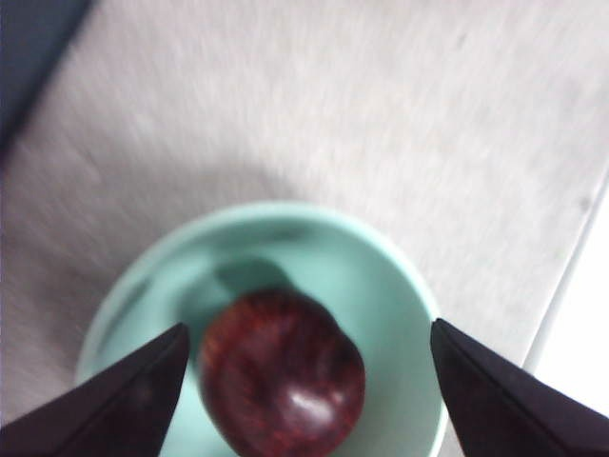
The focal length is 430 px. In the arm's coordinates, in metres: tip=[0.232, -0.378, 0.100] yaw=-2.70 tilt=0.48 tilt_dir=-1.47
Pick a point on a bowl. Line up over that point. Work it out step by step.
Bowl: at (235, 251)
Where the gripper would land: (299, 320)
Error right in the image: about -0.023 m
Error up in the image: about 0.026 m
Image right, in the arm's axes = (cos(yaw), sin(yaw)) = (cos(-2.70), sin(-2.70)) = (-0.904, -0.427)
Image up, in the arm's axes = (-sin(yaw), cos(yaw)) = (0.427, -0.904)
Move = error right * image right + error up * image up = -0.023 * (-0.904, -0.427) + 0.026 * (0.427, -0.904) = (0.032, -0.014) m
New position = tip + move = (0.232, -0.378) + (0.032, -0.014) = (0.264, -0.392) m
Length of the move = sqrt(0.032^2 + (-0.014)^2) = 0.035 m
Already lined up (within 0.02 m)? 0.035 >= 0.02, so no
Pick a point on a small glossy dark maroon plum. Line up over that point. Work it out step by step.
Small glossy dark maroon plum: at (284, 376)
Where the gripper would land: (299, 320)
Error right in the image: about -0.006 m
Error up in the image: about -0.018 m
Image right, in the arm's axes = (cos(yaw), sin(yaw)) = (cos(-2.70), sin(-2.70)) = (-0.904, -0.427)
Image up, in the arm's axes = (-sin(yaw), cos(yaw)) = (0.427, -0.904)
Move = error right * image right + error up * image up = -0.006 * (-0.904, -0.427) + (-0.018) * (0.427, -0.904) = (-0.002, 0.019) m
New position = tip + move = (0.232, -0.378) + (-0.002, 0.019) = (0.230, -0.359) m
Length of the move = sqrt((-0.002)^2 + 0.019^2) = 0.019 m
Already lined up (within 0.02 m)? 0.019 < 0.02, so yes
